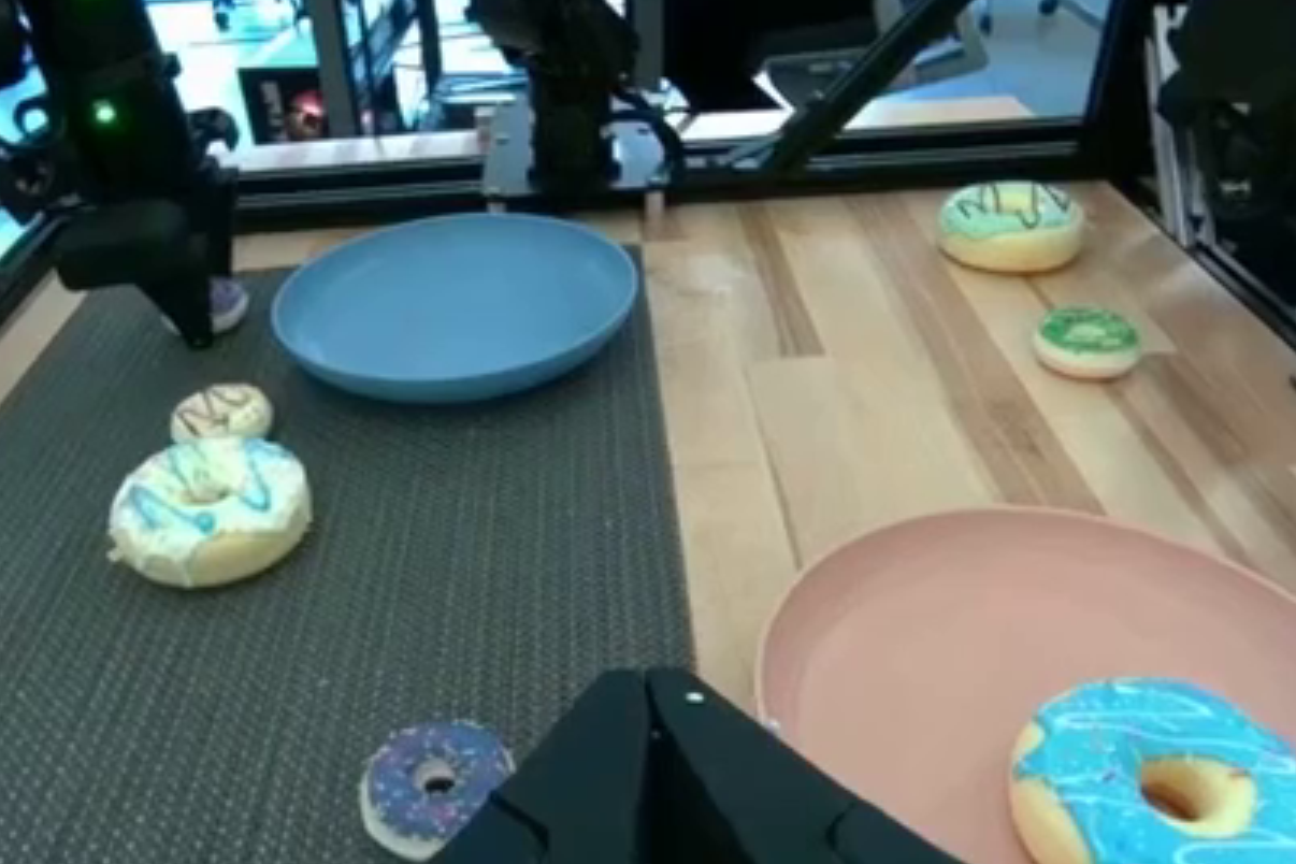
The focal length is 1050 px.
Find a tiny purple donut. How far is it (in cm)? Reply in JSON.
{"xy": [436, 768], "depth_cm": 33.4}
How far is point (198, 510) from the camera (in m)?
0.431
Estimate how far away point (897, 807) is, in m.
0.320
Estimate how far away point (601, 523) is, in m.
0.454
